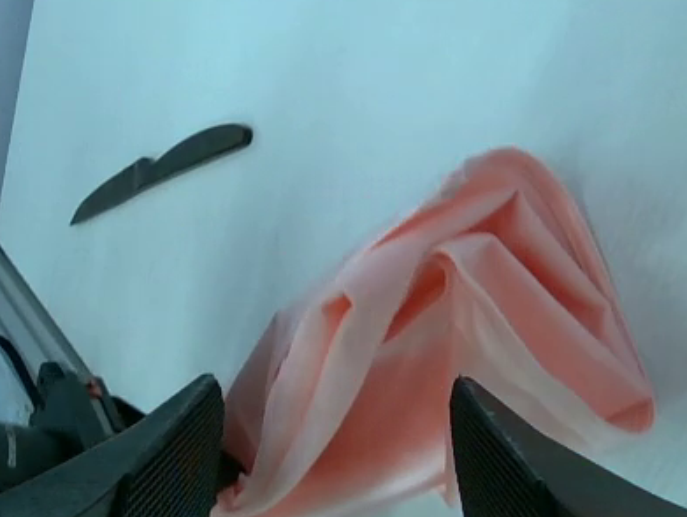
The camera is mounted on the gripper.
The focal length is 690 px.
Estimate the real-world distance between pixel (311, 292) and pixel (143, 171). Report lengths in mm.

168 millimeters

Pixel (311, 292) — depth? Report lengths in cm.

30.2 centimeters

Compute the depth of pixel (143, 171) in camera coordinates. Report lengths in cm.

41.4 centimeters

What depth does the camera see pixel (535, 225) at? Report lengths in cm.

20.7 centimeters

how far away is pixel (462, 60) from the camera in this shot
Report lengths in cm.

25.5 centimeters

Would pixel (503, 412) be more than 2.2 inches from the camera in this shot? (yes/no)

yes

